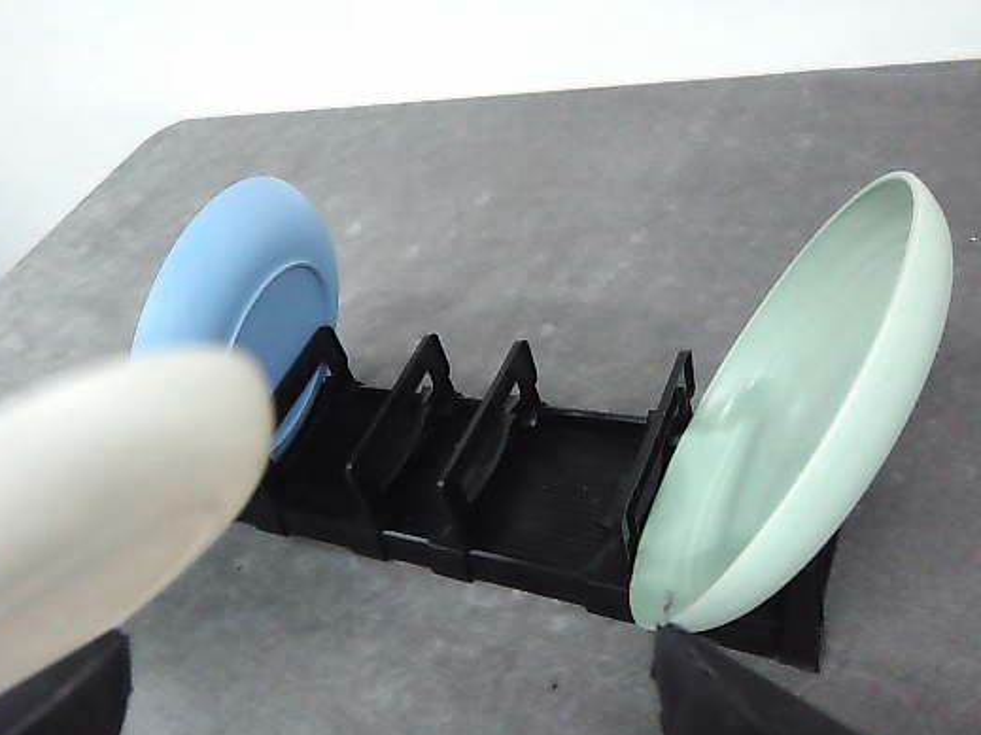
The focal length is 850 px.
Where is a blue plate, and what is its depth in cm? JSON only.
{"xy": [248, 278], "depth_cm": 44.0}
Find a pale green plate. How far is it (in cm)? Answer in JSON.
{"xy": [751, 492], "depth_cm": 38.5}
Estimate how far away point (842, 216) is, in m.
0.365
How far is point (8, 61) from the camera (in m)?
1.137
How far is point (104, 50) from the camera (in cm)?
102.8
